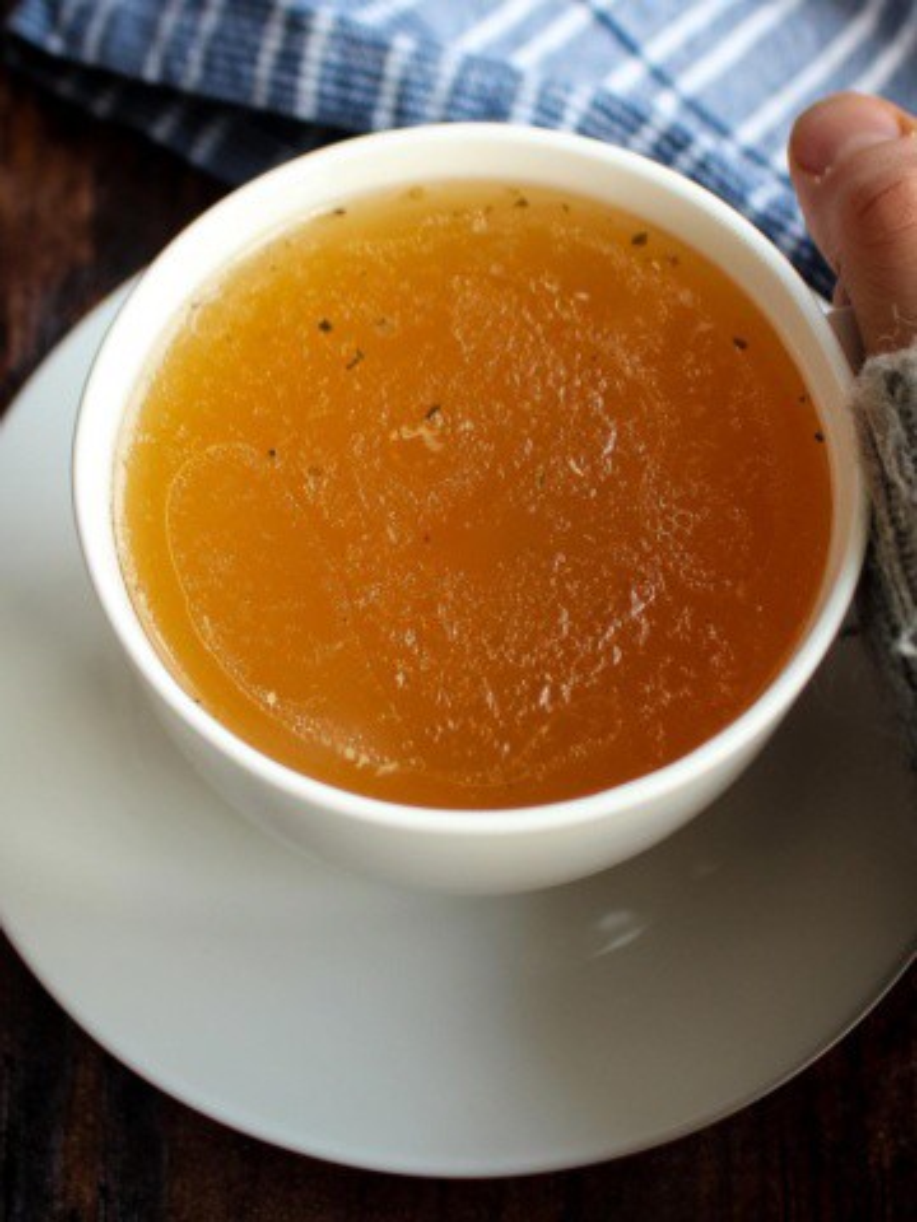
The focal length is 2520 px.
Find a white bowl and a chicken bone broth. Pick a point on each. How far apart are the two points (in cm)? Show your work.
White bowl: at (449, 828), depth ≈ 33.6 cm
Chicken bone broth: at (472, 500), depth ≈ 36.4 cm
Offset across the image ≈ 4.5 cm
Depth offset = 36.4 − 33.6 = 2.8 cm
Distance = √(offset across the image² + depth offset²) = √(4.5² + 2.8²) = 5.3 cm
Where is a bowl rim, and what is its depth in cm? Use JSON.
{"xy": [469, 818], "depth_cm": 33.7}
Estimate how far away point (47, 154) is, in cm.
48.0
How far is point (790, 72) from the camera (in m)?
0.472
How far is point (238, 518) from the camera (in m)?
0.364
